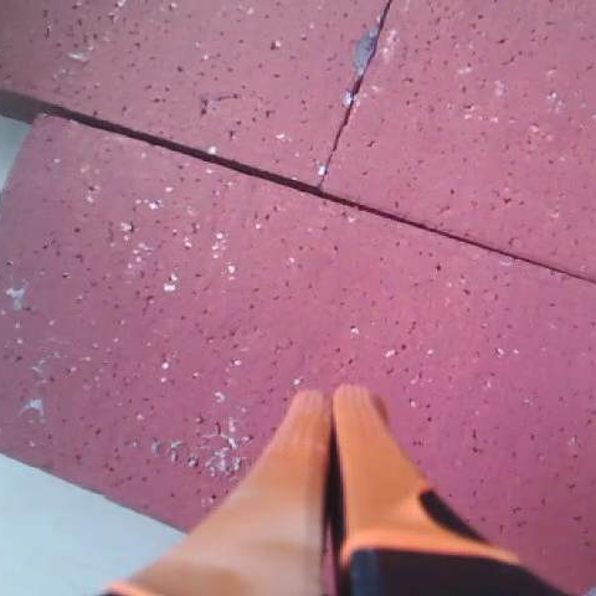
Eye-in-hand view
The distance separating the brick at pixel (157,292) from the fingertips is 11.4 centimetres.
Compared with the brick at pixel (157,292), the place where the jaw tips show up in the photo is lower.
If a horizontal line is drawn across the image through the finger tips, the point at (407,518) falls below it.
